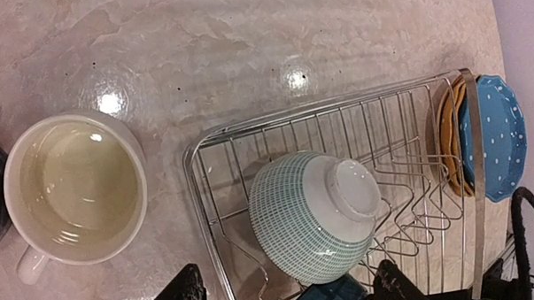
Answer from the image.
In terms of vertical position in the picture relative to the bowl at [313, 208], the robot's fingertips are further down.
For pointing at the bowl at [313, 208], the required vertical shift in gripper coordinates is down.
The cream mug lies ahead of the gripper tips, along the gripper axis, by 4.2 in.
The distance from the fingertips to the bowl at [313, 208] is 4.3 in.
